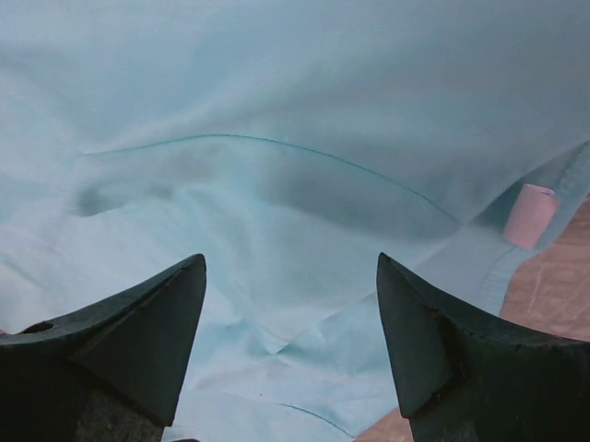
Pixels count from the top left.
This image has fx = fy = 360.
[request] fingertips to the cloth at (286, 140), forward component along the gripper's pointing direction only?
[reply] 5.7 cm.
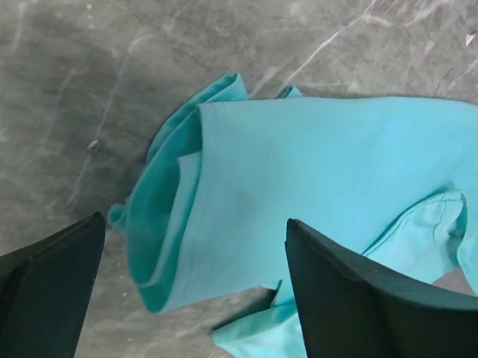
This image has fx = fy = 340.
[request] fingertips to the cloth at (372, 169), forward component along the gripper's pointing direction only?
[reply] 9.3 cm.
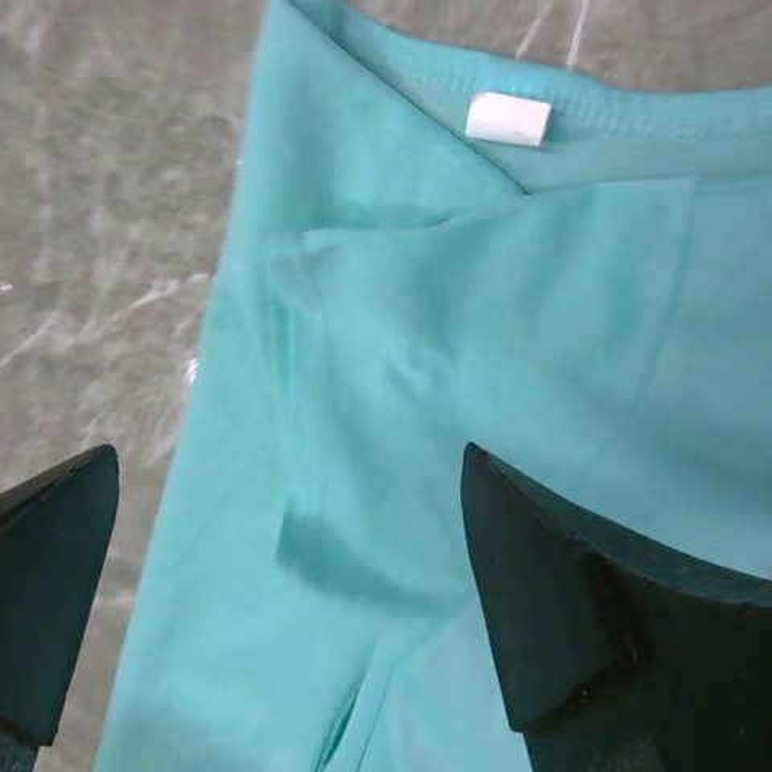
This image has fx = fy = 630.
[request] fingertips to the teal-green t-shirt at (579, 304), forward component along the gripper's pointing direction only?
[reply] 7.4 cm.
